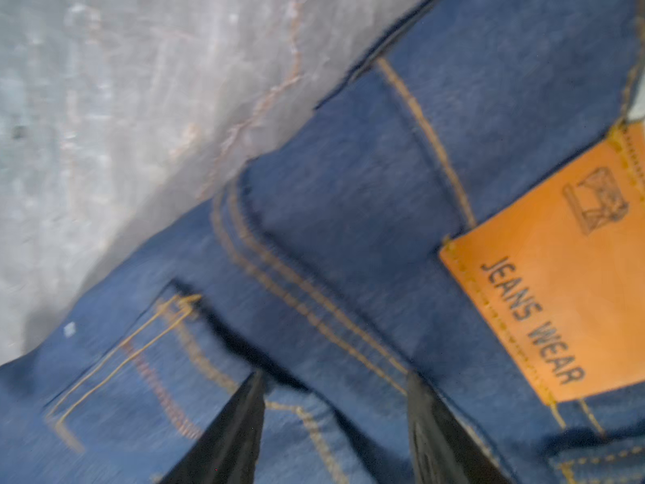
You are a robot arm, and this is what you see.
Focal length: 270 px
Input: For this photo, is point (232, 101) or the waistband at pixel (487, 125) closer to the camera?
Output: the waistband at pixel (487, 125)
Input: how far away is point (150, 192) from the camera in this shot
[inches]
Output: 5.2 inches
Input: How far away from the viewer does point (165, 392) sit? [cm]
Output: 13.0 centimetres
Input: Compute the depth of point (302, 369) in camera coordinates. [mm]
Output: 114 millimetres
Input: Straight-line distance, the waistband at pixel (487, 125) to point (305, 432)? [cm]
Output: 13.2 centimetres
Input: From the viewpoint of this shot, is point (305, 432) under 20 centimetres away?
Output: yes
